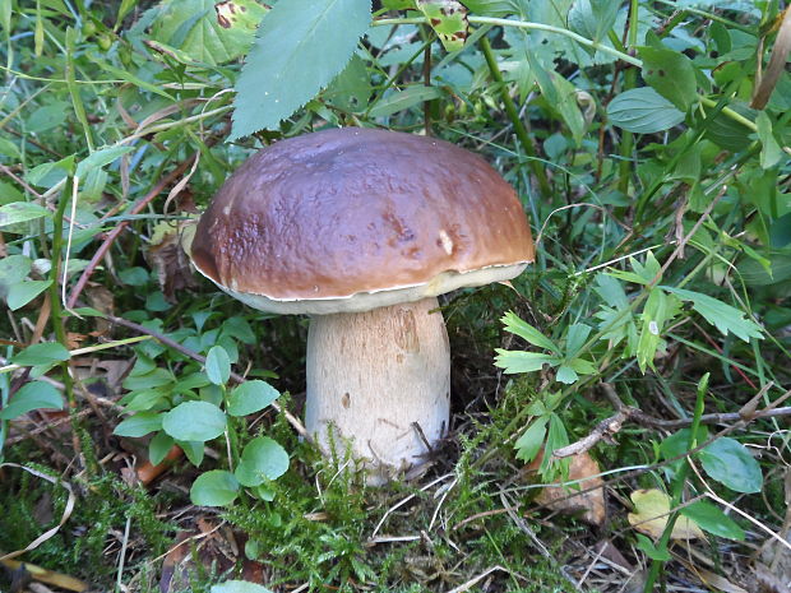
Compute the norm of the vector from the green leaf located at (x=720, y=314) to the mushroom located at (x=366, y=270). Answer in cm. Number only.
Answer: 12.4
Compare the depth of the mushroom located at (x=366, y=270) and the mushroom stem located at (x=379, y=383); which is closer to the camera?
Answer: mushroom
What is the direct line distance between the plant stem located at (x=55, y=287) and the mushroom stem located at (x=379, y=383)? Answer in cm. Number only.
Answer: 14.1
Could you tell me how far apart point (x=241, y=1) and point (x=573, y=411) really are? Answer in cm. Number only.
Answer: 24.4
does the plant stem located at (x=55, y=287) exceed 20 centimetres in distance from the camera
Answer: yes
